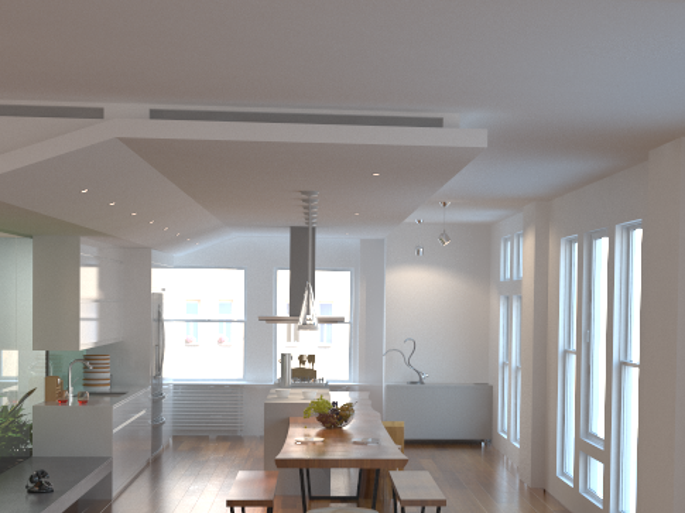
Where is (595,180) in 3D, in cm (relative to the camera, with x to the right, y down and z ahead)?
(195, -59, 960)

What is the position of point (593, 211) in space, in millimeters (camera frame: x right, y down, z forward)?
(1976, -357, 9773)

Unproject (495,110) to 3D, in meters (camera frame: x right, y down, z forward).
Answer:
(0.76, -0.72, 6.23)

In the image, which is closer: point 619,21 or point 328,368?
point 619,21

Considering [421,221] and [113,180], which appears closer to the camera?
[113,180]

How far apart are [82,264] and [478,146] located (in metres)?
5.71

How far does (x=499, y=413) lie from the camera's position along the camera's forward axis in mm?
14658

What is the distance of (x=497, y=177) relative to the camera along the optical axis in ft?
31.3

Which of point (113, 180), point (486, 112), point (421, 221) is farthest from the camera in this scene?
point (421, 221)

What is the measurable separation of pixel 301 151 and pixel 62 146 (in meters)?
1.20

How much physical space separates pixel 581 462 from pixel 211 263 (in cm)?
720

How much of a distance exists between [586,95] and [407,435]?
985cm

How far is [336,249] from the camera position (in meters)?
16.1

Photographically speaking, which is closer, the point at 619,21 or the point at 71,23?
the point at 619,21

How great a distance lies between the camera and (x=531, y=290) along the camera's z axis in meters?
11.8

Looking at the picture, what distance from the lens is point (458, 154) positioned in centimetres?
656

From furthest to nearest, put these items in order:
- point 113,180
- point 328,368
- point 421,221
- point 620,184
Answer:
point 328,368 > point 421,221 > point 620,184 > point 113,180

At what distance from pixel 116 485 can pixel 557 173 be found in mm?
4860

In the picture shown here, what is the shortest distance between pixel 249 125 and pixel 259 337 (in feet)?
32.9

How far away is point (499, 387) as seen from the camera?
14669 mm

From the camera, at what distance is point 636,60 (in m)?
4.85

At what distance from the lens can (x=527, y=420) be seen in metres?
11.9

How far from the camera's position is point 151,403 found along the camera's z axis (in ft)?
44.3
